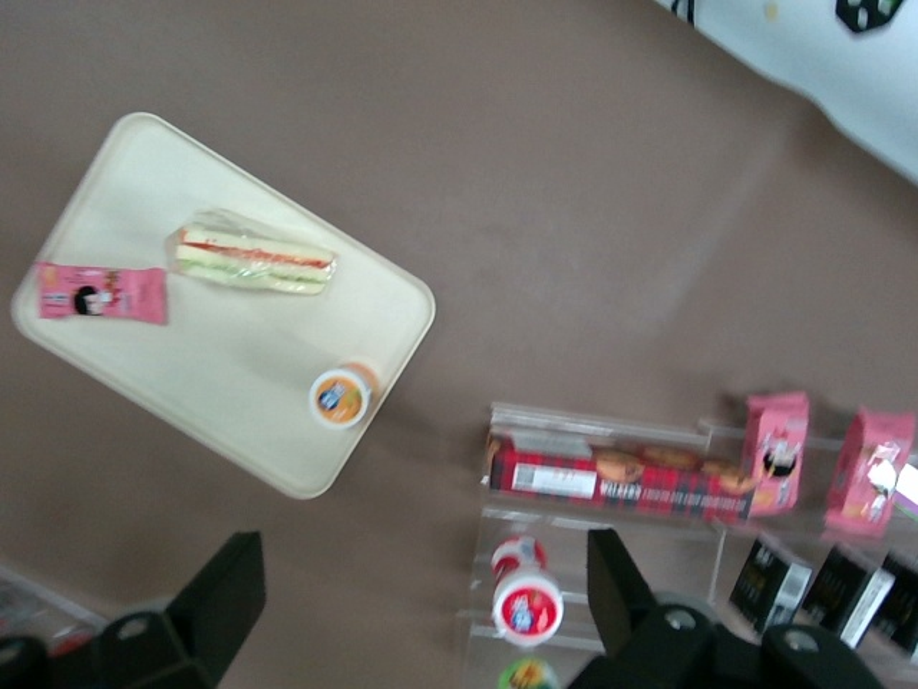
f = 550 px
camera depth of the sandwich - 54.0 centimeters
estimated depth of the tray - 58.6 centimeters
d(the sandwich at (257, 259), the tray at (188, 373)) - 15.4 centimeters
the sandwich longest dimension - 15.2 centimeters
